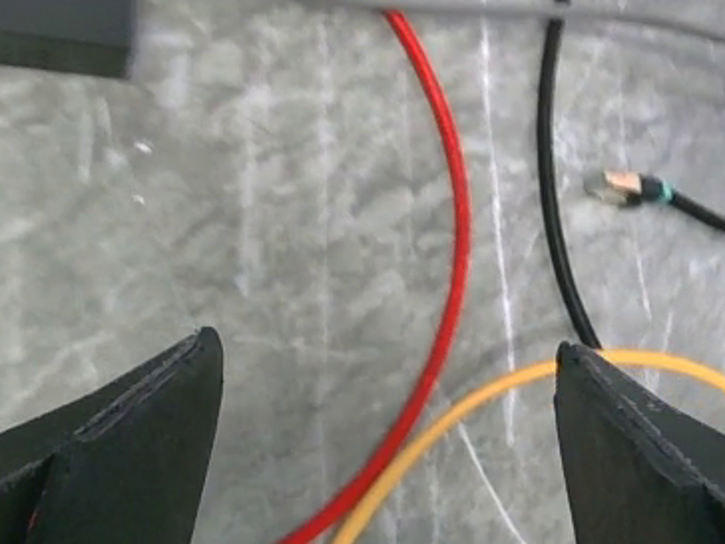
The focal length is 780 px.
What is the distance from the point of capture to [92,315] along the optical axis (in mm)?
250

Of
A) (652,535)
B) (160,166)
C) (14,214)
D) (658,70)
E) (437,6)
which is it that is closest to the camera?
(652,535)

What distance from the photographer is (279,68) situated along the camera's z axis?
291 millimetres

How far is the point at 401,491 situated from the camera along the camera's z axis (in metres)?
0.281

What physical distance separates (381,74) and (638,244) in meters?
0.141

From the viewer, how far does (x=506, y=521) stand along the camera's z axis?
296mm

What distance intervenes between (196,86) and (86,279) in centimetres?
7.7

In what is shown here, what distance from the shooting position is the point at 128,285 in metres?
0.256

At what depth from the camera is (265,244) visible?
27.7cm

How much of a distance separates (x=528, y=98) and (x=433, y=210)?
0.075 metres

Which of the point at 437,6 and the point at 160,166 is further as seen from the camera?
the point at 437,6

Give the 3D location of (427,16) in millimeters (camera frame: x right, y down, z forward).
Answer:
(27, -106, 322)

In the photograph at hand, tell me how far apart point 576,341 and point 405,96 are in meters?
0.125

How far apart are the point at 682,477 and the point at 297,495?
200 mm

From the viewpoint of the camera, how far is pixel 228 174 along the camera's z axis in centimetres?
27.6

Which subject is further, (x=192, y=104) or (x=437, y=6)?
(x=437, y=6)

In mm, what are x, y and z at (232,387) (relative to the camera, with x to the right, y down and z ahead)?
(-43, 38, 263)

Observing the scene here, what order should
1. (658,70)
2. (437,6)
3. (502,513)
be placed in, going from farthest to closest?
(658,70) > (437,6) > (502,513)

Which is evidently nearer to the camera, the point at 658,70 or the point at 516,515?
the point at 516,515

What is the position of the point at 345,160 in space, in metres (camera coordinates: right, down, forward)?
(-0.006, -0.042, 0.295)

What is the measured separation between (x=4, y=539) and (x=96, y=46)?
0.197m

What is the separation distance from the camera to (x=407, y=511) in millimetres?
280

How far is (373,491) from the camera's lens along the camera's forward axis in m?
0.272
